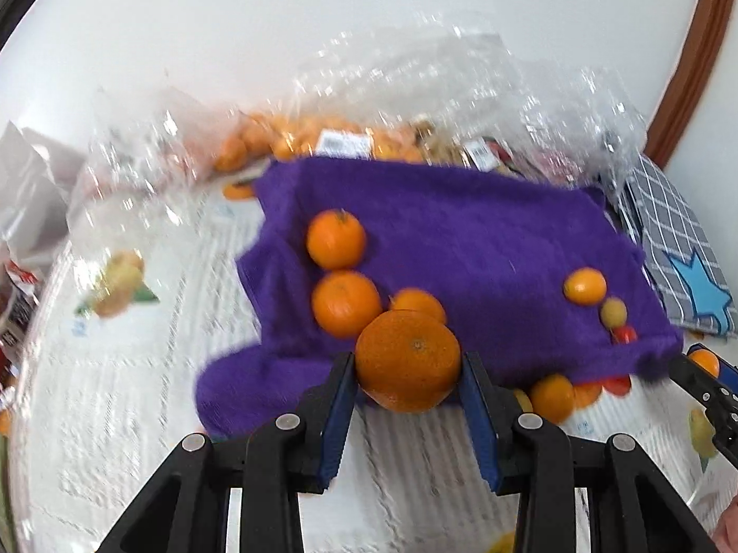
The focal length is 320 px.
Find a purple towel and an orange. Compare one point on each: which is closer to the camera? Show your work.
Purple towel: at (493, 244), depth ≈ 29.0 cm
Orange: at (406, 353), depth ≈ 10.7 cm
Comparison: 10.7 < 29.0
Answer: orange
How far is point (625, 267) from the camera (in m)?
0.278
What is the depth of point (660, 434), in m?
0.188
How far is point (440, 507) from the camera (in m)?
0.145
